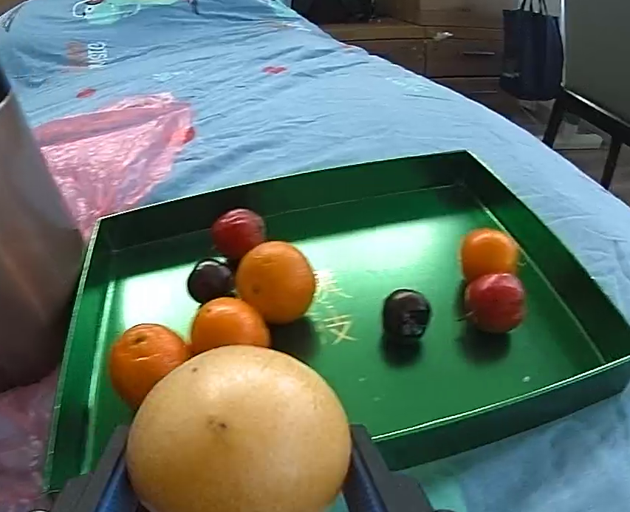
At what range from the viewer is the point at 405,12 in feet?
5.127

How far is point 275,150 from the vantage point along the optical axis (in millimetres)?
441

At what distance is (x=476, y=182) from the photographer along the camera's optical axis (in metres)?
0.351

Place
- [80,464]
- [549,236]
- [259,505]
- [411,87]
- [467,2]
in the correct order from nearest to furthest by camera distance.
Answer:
[259,505] → [80,464] → [549,236] → [411,87] → [467,2]

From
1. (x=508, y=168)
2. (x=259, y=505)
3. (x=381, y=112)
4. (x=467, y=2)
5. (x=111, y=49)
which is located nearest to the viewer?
(x=259, y=505)

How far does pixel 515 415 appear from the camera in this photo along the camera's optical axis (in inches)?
7.16

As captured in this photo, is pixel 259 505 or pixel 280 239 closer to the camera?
pixel 259 505

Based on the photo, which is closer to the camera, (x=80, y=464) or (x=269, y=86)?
(x=80, y=464)

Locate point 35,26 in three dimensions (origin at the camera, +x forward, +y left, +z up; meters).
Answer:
(0.975, 0.728, 0.674)

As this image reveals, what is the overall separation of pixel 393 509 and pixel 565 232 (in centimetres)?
29.2

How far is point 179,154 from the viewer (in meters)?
0.449

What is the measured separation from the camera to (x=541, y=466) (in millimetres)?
176

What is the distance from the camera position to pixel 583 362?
223mm

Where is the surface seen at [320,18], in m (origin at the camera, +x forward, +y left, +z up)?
(1.545, -0.051, 0.889)

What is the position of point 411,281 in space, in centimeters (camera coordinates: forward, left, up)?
(28.1, -6.0, -1.5)

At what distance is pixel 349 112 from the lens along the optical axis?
51.9cm

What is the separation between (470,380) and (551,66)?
165.7 cm

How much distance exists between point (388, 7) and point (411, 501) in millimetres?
1931

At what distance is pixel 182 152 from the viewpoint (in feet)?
1.482

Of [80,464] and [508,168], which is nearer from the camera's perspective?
[80,464]

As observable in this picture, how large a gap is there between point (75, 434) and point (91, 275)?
0.115m

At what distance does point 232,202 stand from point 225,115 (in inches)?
10.07

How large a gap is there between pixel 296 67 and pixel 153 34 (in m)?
0.602
